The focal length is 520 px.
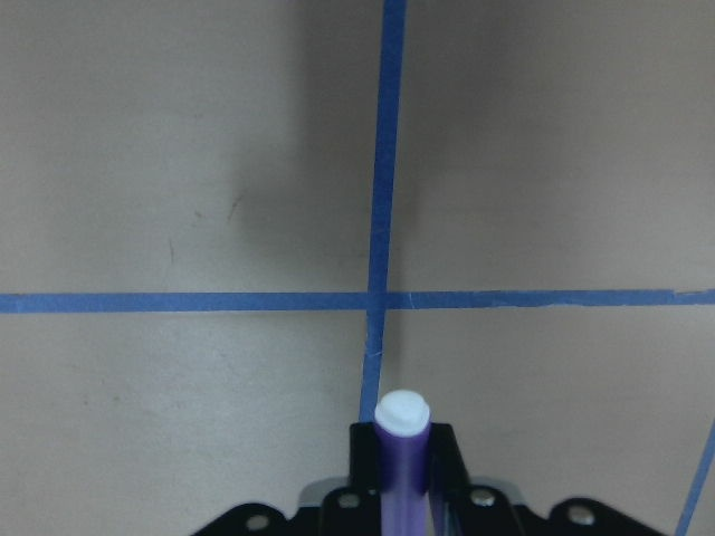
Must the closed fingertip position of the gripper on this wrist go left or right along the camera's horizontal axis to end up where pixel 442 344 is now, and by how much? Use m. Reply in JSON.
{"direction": "right", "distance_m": 0.034}

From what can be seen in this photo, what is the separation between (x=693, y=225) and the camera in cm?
28.9

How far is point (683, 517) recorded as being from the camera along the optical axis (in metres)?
0.372

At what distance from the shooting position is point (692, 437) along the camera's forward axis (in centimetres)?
34.6

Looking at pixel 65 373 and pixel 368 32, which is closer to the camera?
pixel 368 32

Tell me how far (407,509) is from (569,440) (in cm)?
21.0

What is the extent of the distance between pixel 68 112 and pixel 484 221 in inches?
7.84

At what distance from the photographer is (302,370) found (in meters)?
0.281

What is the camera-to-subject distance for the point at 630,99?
259 mm

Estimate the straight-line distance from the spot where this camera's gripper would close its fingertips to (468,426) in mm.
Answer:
164

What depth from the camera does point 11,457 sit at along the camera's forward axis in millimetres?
271

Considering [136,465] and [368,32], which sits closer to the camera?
[368,32]

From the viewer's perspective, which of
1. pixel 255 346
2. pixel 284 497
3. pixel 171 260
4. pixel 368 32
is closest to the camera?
pixel 368 32

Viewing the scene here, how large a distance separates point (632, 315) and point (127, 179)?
28.2 centimetres

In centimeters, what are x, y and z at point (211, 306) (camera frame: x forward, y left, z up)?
(26.0, 7.5, -1.8)

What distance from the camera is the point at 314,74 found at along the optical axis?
23.1cm

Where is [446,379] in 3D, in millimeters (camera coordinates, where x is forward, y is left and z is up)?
(298, -49, -63)

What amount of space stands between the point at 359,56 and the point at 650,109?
0.152 m

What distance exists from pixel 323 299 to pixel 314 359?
0.114 ft

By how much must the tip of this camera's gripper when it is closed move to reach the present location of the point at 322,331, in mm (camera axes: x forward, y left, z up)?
(115, 33, 25)

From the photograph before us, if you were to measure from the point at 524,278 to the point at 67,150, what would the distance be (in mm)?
232

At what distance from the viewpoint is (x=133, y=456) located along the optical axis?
282 millimetres

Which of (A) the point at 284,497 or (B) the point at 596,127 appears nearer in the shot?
(B) the point at 596,127

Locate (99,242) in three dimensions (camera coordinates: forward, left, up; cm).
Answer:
(24.1, 12.1, 1.3)

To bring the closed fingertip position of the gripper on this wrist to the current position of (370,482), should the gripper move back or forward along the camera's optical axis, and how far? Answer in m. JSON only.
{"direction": "back", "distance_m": 0.038}

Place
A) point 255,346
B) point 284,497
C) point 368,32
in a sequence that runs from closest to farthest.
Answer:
1. point 368,32
2. point 255,346
3. point 284,497

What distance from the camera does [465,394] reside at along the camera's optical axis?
30.4 centimetres
